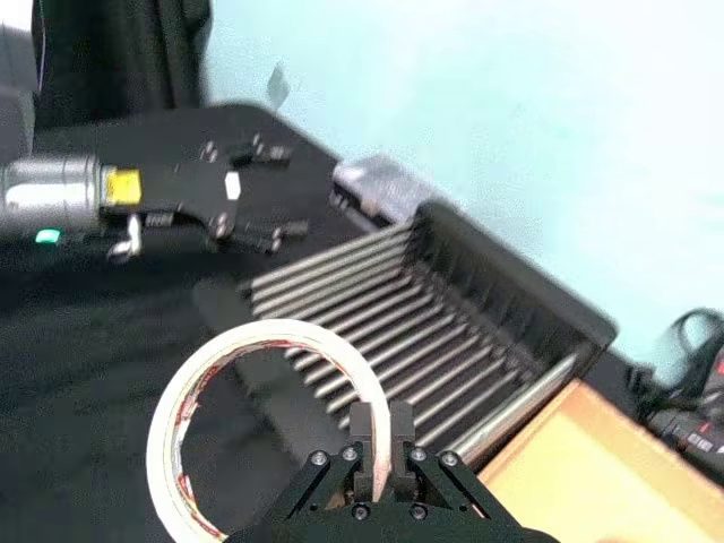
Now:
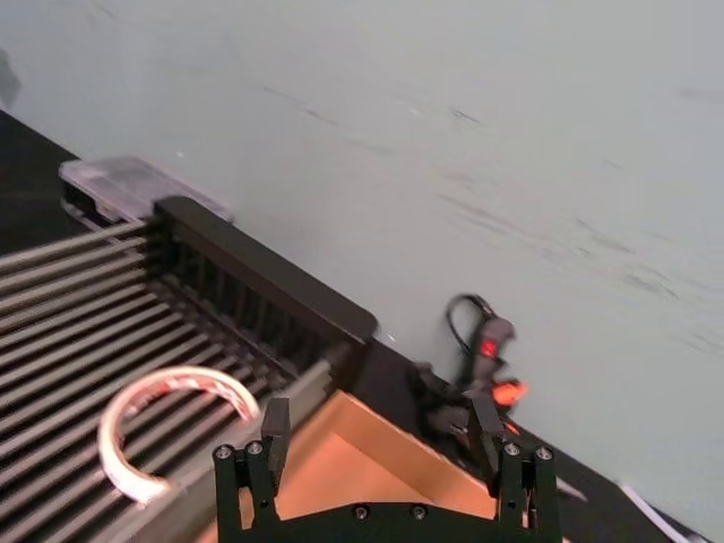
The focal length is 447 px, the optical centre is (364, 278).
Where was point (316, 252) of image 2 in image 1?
[544, 251]
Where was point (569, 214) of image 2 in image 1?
out of view
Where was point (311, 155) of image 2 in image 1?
[554, 166]
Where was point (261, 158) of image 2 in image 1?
[502, 165]
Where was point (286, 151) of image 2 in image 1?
[529, 160]
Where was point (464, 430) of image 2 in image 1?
[692, 436]
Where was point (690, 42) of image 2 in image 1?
out of view
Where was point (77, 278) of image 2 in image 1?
[365, 265]
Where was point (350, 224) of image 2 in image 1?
[584, 230]
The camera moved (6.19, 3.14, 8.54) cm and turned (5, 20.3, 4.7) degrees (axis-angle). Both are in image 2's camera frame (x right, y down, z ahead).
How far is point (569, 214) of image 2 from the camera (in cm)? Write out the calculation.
Match in image 1: out of view, so can't triangulate
Estimated depth ≈ 30.3 cm
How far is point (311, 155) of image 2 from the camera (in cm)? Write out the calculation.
Match in image 1: (554, 166)
Lens distortion: small
With the camera's turn undone = (554, 166) rotated by (-5, -20.3, -4.7) degrees = (377, 206)
Disparity in x = 377 - 311 = 66 px
Pixels from centre = 377 - 364 = 13 px
Depth = (focal length × move right - pixels from centre × move ahead) / disparity = (447 × 6.19 - 13 × 8.54) / 66 = (2766.93 - 111.02) / 66 = 2655.91 / 66 = 40.2 cm
